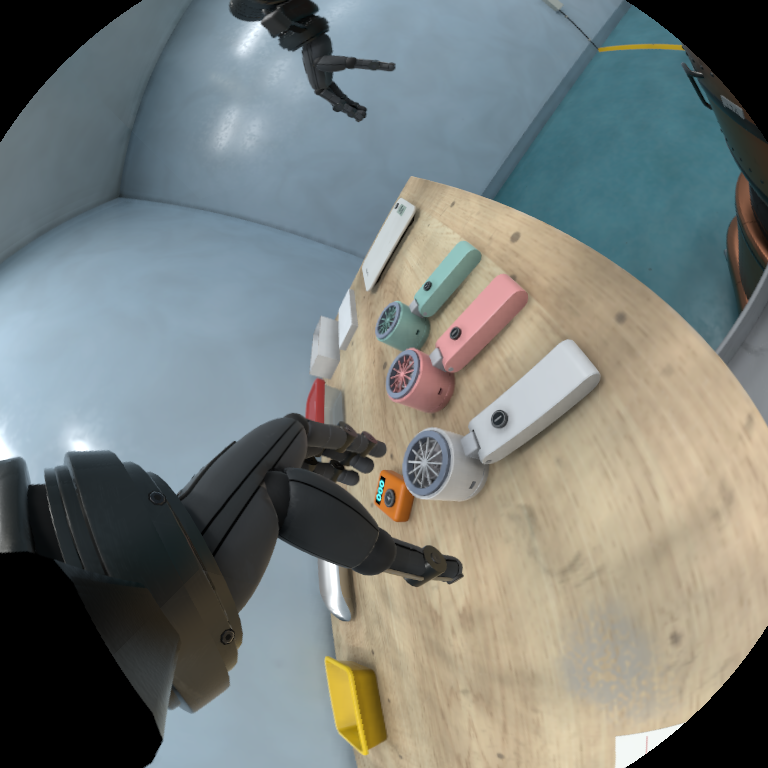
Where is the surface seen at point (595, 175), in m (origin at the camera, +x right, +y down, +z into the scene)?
(1.129, -1.113, 0.835)

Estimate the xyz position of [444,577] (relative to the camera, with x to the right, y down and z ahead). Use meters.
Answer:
(0.026, 0.084, 0.096)

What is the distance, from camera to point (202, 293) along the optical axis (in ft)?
2.779

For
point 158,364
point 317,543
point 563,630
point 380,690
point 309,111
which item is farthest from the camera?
point 309,111

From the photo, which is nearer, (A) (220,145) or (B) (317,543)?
(B) (317,543)

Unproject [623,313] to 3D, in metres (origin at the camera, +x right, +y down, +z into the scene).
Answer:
(0.158, -0.047, 0.127)

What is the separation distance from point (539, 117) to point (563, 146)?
0.453m

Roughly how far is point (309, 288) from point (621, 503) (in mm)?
1338

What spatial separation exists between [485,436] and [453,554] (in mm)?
122

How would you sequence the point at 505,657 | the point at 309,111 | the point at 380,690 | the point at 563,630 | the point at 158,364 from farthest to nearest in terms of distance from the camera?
the point at 309,111 → the point at 158,364 → the point at 380,690 → the point at 505,657 → the point at 563,630

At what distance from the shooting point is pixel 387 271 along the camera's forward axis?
553 mm

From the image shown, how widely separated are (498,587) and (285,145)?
212.1 centimetres

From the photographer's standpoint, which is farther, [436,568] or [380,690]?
[380,690]

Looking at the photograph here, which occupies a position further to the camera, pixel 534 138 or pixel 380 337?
pixel 534 138

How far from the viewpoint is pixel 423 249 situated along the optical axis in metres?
0.420

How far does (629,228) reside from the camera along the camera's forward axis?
0.708 m

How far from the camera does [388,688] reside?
198 millimetres

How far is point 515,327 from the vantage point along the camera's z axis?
218mm

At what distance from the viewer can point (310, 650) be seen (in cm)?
33.0

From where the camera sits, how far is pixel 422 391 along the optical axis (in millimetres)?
256

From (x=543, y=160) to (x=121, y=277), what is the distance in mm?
2425

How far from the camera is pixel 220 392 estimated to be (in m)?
0.638

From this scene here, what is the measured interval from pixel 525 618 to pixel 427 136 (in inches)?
84.92
